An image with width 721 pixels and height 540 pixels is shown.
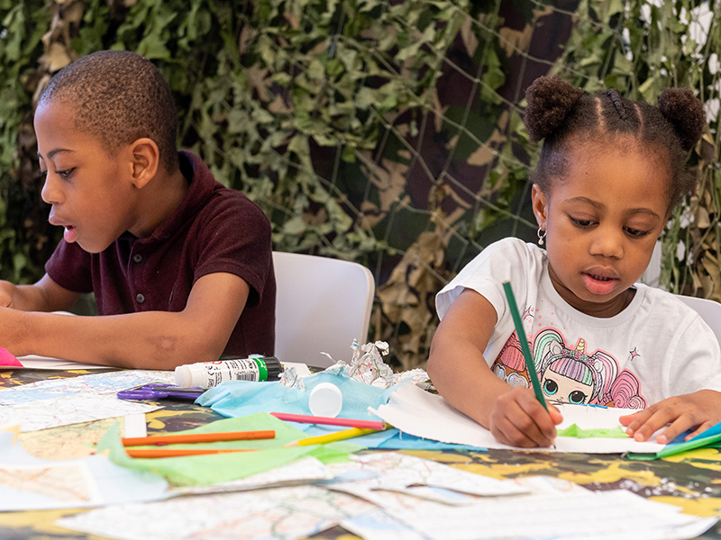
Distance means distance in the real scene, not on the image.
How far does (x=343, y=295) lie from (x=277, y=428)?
724mm

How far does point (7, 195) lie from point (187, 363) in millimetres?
1307

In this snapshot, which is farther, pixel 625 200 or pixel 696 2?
pixel 696 2

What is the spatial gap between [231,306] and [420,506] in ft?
2.44

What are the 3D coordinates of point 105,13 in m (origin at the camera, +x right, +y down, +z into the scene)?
(-0.64, -0.64, 2.13)

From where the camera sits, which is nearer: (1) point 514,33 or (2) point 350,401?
(2) point 350,401

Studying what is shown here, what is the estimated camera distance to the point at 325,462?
625mm

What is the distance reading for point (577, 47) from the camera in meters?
1.80

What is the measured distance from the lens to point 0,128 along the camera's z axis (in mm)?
2207

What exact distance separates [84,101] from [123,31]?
967mm

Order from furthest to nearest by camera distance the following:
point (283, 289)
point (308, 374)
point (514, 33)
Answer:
point (514, 33) → point (283, 289) → point (308, 374)

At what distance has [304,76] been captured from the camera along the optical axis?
217cm

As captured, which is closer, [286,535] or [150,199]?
[286,535]

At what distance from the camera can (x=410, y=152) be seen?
2.08 metres

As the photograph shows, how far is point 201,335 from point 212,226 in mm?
263

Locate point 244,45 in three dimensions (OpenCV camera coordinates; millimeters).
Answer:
(-314, -609, 2299)

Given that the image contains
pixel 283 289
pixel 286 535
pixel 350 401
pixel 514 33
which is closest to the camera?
pixel 286 535

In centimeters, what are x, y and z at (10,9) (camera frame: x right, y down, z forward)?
(-88, -66, 215)

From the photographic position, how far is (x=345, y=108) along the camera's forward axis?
6.96 feet

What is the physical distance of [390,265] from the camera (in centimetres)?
213

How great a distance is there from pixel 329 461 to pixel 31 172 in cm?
180

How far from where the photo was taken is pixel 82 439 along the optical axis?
669mm

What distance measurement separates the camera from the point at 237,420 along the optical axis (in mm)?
730
